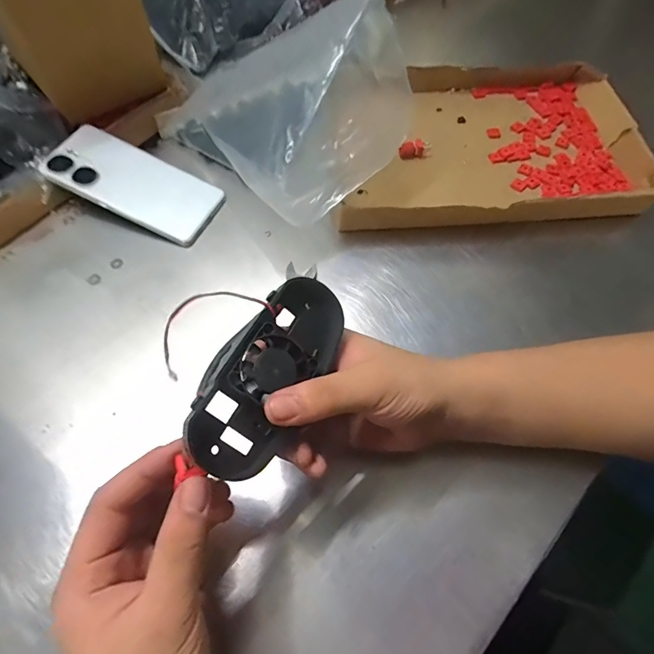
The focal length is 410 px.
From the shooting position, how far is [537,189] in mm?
425

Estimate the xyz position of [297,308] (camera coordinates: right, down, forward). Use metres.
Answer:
(-0.018, -0.011, 0.241)

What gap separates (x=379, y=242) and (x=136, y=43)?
441mm

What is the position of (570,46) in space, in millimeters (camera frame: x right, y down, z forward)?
(685, -789, 1153)

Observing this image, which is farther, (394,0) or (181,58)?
(394,0)

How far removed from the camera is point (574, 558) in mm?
518

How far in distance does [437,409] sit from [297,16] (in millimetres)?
492

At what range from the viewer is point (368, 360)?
232mm

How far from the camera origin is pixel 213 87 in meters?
0.457

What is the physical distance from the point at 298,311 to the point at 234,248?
0.602ft

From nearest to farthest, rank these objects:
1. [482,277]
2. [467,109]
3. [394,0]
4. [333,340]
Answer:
[333,340] < [482,277] < [467,109] < [394,0]

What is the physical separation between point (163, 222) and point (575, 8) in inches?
49.14

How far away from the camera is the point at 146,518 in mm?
222

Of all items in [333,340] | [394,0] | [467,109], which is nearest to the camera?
[333,340]

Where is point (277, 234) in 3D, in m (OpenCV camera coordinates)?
(-0.049, -0.090, 0.400)

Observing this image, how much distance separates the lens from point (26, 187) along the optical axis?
0.391 m

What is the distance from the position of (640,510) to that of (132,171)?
2.232ft

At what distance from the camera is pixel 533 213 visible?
37.5 cm

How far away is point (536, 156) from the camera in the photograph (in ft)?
1.460

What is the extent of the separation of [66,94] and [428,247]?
52.5cm

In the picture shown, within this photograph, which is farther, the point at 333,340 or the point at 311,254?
the point at 311,254

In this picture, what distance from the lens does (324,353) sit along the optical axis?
0.239 metres
